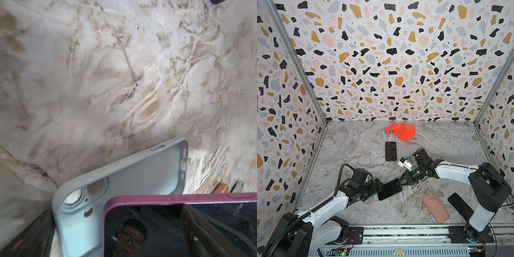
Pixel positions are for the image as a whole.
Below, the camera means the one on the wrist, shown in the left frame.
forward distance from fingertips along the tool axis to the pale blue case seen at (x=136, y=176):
45 mm
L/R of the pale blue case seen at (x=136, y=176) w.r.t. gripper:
right
